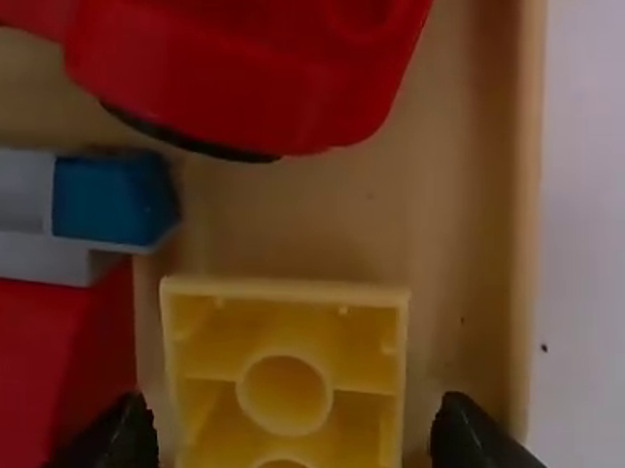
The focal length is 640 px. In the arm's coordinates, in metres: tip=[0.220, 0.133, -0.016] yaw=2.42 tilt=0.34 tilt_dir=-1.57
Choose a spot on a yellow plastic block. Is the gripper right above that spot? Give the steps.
Yellow plastic block: pixel (288, 444)
Going straight down, the gripper lands at: (288, 431)
Offset right in the image ≈ 0.002 m
Offset up in the image ≈ 0.001 m
Image right, in the arm's axes = (cos(yaw), sin(yaw)) = (cos(2.42), sin(2.42)) = (-0.751, 0.661)
Image up, in the arm's axes = (-sin(yaw), cos(yaw)) = (-0.661, -0.751)
Move = offset right · image right + offset up · image up = 0.002 · (-0.751, 0.661) + 0.001 · (-0.661, -0.751) = (-0.002, 0.001) m
New position = tip + move = (0.220, 0.133) + (-0.002, 0.001) = (0.218, 0.134) m
Length of the move = √((-0.002)² + 0.001²) = 0.002 m
Lined up (within 0.02 m)? 0.002 < 0.02, so yes
